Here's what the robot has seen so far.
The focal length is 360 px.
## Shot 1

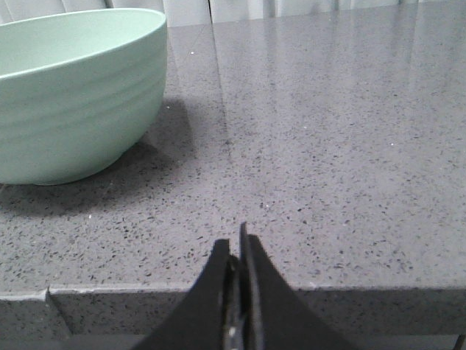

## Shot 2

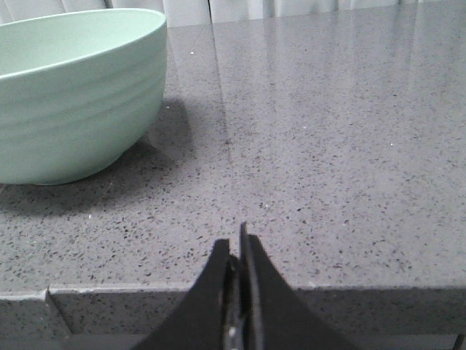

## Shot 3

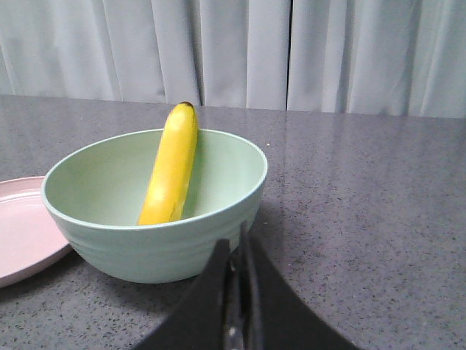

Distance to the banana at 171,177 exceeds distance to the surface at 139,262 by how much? Roughly 0.093 metres farther from the camera.
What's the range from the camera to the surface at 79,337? 0.289 metres, roughly.
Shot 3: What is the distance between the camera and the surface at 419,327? I'd estimate 0.290 metres.
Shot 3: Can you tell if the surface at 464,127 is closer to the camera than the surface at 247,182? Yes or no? No.
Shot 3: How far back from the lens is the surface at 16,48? About 0.888 metres.
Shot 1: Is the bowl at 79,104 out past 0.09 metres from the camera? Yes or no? Yes.
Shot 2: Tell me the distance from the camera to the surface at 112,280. I'd say 0.193 metres.
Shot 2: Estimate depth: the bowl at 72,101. The camera is 0.199 metres from the bowl at 72,101.
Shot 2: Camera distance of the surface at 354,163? The camera is 0.260 metres from the surface at 354,163.
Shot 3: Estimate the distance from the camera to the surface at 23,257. That's 0.371 metres.
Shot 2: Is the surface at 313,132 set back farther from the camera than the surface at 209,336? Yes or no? Yes.
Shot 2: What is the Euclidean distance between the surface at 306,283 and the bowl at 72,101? It comes to 0.157 metres.
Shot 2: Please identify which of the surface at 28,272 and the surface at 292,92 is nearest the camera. The surface at 28,272.
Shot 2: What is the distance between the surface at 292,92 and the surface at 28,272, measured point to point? 0.287 metres or so.
